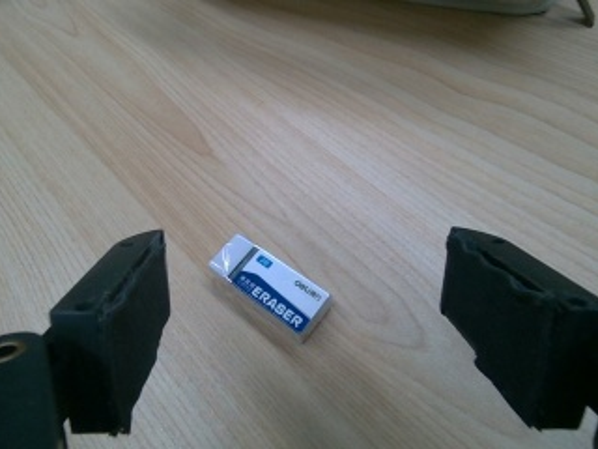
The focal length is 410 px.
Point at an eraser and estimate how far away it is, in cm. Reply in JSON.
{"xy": [294, 302], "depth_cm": 13.6}
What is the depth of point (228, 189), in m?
0.176
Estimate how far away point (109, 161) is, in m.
0.192
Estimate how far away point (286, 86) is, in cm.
20.6
